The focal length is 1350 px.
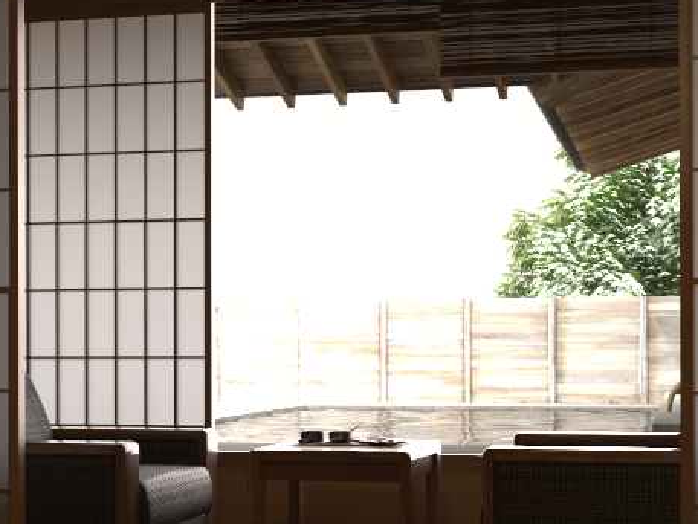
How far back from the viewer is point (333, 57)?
7.04m

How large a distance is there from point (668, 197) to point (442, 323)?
4729 mm

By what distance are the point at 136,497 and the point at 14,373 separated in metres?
0.62

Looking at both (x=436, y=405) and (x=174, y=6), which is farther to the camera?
(x=436, y=405)

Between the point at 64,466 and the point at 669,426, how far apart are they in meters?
2.97

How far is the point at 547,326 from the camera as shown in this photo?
37.2 feet

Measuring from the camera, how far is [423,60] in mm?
7004

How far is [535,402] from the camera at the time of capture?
11.3 metres

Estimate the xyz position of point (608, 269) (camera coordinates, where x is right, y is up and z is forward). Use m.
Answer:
(2.97, -0.09, 15.40)

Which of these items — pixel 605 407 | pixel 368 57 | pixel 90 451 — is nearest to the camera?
pixel 90 451

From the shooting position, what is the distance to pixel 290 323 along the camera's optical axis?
38.9 feet

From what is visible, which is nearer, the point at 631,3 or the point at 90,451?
the point at 90,451

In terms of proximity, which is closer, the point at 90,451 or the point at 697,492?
the point at 90,451

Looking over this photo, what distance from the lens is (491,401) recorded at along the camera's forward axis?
11399 mm

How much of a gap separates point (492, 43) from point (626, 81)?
7.25ft

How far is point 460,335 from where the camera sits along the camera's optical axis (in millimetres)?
11506

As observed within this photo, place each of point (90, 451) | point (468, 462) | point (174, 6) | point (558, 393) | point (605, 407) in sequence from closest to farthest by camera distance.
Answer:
point (90, 451) < point (468, 462) < point (174, 6) < point (605, 407) < point (558, 393)

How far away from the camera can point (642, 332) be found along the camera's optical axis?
11.1m

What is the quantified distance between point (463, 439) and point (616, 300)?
437 cm

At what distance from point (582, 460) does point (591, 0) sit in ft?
7.21

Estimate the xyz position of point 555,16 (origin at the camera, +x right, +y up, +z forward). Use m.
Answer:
(0.82, 0.97, 5.43)

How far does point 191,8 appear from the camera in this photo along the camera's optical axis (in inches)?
225

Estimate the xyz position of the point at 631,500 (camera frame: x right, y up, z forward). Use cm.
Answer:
(82, -69, 386)
